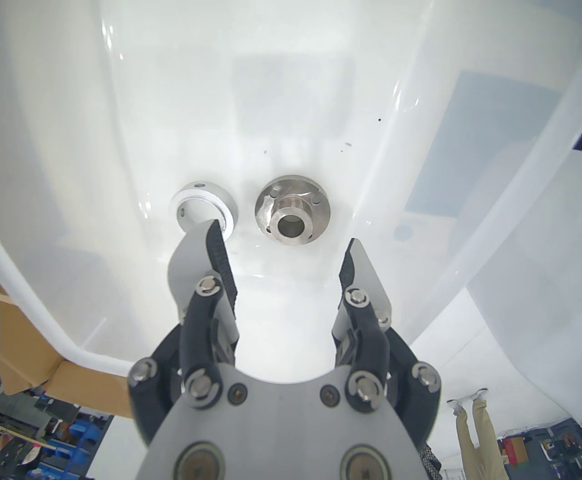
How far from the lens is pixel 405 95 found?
0.391ft

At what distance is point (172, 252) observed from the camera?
0.20 metres

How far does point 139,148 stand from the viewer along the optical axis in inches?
5.88

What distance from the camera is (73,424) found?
3.54 meters

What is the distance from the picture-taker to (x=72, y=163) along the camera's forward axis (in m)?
0.16

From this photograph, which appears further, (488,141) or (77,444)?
(77,444)

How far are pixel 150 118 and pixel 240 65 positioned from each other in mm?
69

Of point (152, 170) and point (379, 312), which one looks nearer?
point (379, 312)

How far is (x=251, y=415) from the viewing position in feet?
0.17

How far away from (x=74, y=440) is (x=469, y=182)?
251.22 inches

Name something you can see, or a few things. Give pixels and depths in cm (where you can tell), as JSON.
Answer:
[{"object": "flanged hub", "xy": [292, 217], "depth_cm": 14.8}, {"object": "silver ring collar", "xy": [203, 210]}]

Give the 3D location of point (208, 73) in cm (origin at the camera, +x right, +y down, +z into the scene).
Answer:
(-4.4, -9.9, 12.1)

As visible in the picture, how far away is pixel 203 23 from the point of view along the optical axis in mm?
108

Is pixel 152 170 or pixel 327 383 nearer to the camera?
pixel 327 383

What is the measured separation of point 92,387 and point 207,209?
0.45m

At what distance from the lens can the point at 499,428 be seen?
2290 millimetres

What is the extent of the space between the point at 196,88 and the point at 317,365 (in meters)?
0.34

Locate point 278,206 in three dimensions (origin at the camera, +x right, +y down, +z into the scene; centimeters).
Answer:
(-0.3, -2.5, 14.5)
